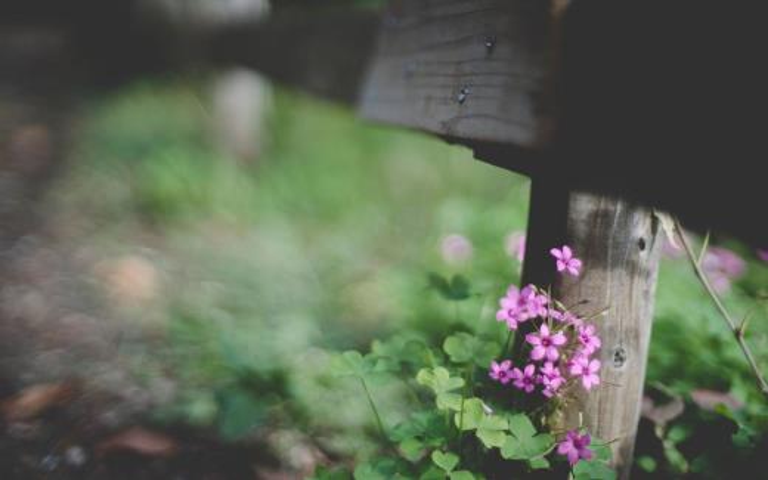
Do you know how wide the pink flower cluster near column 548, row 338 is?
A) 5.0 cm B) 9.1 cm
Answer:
B
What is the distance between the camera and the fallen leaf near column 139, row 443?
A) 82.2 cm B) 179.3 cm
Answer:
A
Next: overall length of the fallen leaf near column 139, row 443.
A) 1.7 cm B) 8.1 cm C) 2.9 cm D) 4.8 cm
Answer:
B
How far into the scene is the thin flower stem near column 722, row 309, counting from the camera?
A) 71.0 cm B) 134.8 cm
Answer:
A
